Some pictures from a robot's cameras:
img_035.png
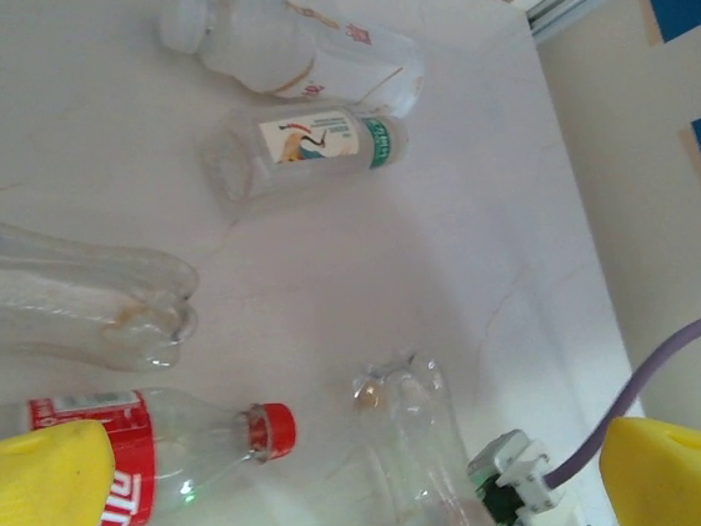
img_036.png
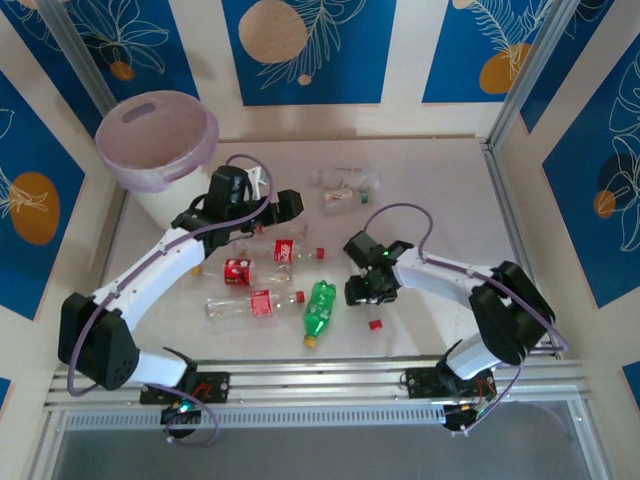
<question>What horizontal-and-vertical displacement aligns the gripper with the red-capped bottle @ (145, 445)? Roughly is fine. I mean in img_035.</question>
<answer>left by 0.09 meters and down by 0.09 meters</answer>
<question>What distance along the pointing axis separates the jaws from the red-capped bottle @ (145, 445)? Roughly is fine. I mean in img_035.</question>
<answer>around 0.09 meters</answer>
